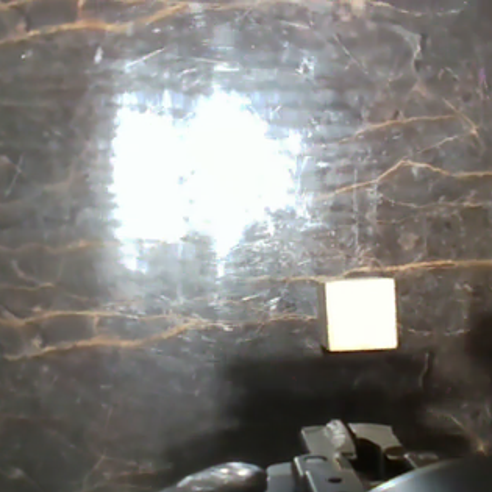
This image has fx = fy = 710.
width of the small block in scene: 0.033 m
